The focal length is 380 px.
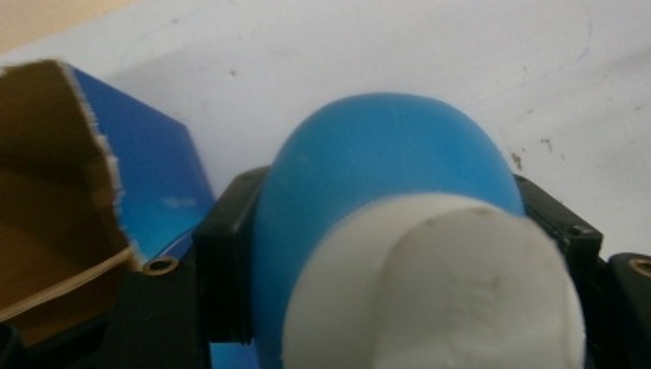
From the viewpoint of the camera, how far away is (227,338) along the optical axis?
82 millimetres

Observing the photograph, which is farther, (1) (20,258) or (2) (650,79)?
(2) (650,79)

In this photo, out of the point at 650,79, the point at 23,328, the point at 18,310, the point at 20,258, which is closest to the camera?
the point at 18,310

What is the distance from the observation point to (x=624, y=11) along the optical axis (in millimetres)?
336

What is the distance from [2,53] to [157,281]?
402 millimetres

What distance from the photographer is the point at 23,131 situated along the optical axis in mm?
234

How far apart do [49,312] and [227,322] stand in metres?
0.22

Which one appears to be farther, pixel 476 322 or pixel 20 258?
pixel 20 258

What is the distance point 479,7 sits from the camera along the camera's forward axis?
338 millimetres

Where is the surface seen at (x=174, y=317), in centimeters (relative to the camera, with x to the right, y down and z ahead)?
(-2.4, 2.2, 6.2)

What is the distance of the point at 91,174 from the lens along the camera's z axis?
33.3cm

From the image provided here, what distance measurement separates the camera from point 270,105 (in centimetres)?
33.8

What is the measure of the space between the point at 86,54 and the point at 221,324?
354mm

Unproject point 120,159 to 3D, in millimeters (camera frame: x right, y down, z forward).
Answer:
(-102, -13, 193)

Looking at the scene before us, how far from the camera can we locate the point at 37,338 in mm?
224

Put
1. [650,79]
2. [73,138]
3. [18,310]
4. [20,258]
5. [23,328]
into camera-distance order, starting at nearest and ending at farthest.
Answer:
1. [18,310]
2. [23,328]
3. [20,258]
4. [73,138]
5. [650,79]

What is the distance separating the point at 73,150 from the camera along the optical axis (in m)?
0.30

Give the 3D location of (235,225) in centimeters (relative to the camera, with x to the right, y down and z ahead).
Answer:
(-1.9, 0.9, 8.0)

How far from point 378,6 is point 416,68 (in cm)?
6.7

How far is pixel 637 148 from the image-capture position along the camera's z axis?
33.6 cm

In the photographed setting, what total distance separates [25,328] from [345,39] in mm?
305

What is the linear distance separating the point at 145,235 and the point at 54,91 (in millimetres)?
95

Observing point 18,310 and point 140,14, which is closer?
point 18,310
